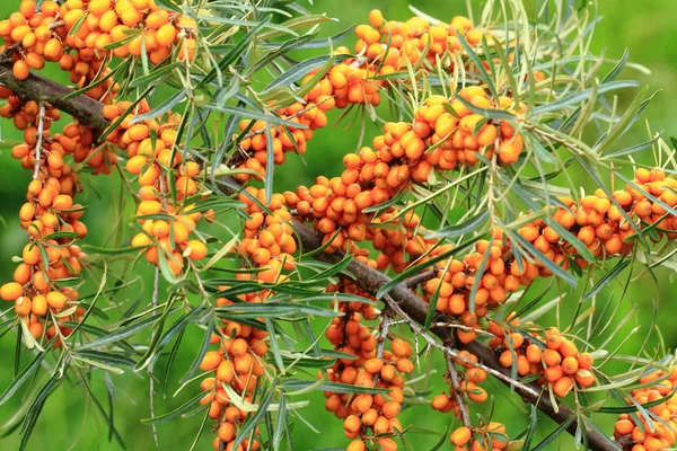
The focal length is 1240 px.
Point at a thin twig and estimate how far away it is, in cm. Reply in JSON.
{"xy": [458, 392], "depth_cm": 57.0}
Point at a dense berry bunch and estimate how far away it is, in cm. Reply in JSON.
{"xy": [156, 185], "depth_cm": 51.9}
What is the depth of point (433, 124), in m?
0.51
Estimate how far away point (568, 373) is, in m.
0.56
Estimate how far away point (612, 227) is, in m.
0.53
